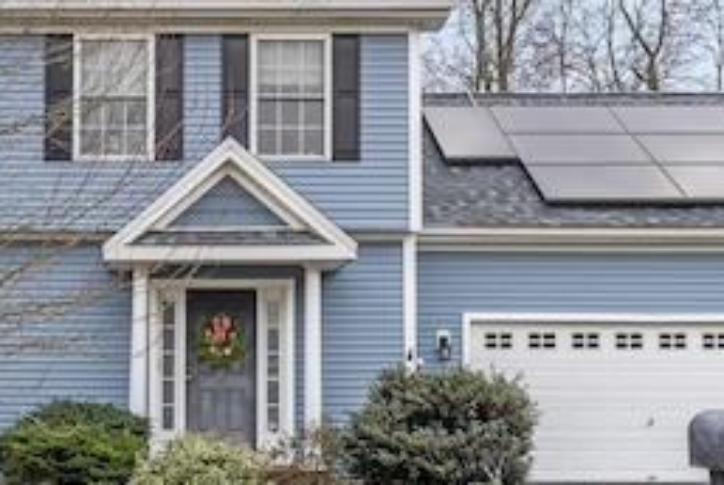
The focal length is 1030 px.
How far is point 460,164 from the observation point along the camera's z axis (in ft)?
44.1

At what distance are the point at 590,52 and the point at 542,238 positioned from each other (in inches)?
602

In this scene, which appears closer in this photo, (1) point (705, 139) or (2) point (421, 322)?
(2) point (421, 322)

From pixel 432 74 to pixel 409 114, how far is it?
1424 cm

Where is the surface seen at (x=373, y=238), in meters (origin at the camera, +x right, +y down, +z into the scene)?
(0.09, -0.03, 11.52)

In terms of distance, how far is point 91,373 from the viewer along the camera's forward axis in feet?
34.7

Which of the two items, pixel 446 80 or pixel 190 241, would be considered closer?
pixel 190 241

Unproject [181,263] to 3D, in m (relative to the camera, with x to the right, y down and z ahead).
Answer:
(-1.79, 0.21, 10.20)

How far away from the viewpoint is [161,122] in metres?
11.1

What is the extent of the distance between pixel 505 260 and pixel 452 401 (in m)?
3.65

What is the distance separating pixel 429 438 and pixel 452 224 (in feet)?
12.5

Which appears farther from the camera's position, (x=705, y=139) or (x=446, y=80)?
(x=446, y=80)

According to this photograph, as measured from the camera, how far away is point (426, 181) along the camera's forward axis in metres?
12.9

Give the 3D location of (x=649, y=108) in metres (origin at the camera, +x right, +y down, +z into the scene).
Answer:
(3.78, -1.77, 15.26)

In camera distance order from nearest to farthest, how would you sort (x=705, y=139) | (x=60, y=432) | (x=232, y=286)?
1. (x=60, y=432)
2. (x=232, y=286)
3. (x=705, y=139)

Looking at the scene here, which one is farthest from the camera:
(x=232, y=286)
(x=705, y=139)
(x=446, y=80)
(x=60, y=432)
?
(x=446, y=80)

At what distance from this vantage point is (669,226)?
12.4 meters

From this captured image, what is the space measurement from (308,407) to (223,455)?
6.07ft

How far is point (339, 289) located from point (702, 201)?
4507 mm

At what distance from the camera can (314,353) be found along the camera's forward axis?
1069cm

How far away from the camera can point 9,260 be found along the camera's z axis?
9780 millimetres

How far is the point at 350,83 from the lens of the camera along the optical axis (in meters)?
11.6

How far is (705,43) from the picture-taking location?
2770cm
